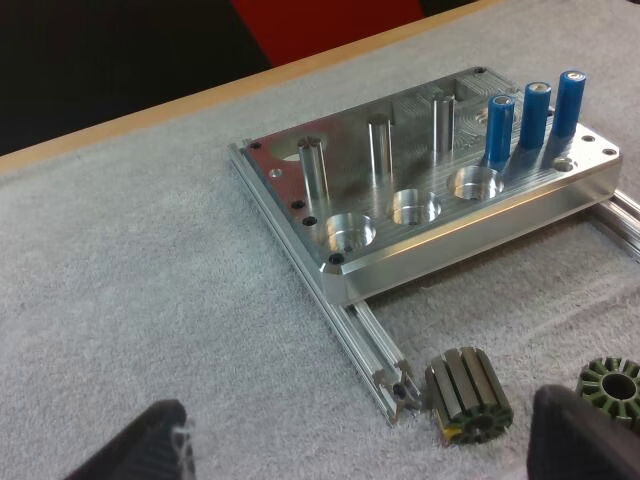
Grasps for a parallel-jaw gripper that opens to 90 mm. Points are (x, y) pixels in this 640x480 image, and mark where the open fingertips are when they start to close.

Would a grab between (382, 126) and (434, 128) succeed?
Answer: No

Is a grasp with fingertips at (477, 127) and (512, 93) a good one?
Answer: No

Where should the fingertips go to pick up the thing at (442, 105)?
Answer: [[425, 152], [457, 114]]

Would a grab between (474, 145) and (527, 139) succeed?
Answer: Yes

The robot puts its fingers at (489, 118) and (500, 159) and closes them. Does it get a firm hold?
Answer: Yes

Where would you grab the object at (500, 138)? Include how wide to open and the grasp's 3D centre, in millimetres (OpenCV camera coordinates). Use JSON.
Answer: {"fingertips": [[474, 141], [522, 136]], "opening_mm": 35, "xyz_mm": [122, -83, 451]}

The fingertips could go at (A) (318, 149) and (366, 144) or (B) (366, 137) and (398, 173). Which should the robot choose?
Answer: B

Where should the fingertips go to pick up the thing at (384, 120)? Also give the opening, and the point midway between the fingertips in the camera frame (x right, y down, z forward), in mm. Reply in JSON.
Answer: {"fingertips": [[355, 157], [405, 153]], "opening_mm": 37, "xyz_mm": [36, -73, 460]}

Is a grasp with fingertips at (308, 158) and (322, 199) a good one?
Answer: Yes

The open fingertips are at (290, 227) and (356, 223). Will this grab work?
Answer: No

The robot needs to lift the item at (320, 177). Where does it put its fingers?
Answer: [[289, 182], [340, 174]]

